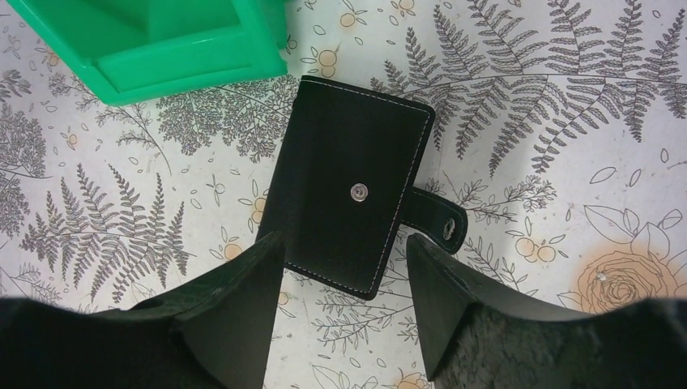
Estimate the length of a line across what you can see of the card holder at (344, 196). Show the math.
True size ≈ 10.3 cm
Edge pixels: (346, 291), (397, 97)
Size in the image = √((397 - 346)² + (291 - 97)²) = 201 px
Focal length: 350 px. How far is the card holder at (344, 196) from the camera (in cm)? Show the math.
Distance = focal length × true size / size in the image = 350 × 10.3 / 201 = 17.9 cm
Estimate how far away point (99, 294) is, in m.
0.253
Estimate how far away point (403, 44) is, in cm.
19.2
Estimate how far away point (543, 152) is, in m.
0.175
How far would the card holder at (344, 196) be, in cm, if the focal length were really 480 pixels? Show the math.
Distance = focal length × true size / size in the image = 480 × 10.3 / 201 = 24.6 cm
